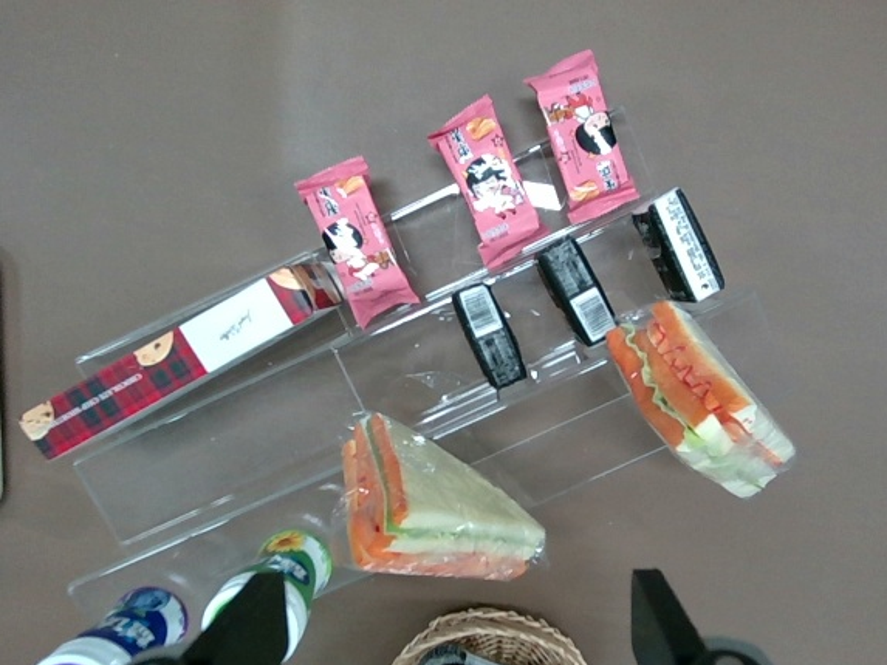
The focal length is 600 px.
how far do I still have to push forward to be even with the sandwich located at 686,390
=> 164 mm from the fingertips.
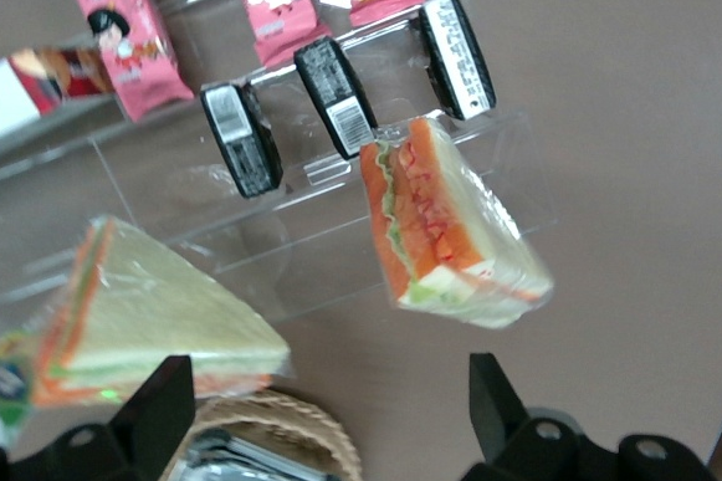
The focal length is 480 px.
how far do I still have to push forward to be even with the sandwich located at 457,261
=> 41 mm from the fingertips.
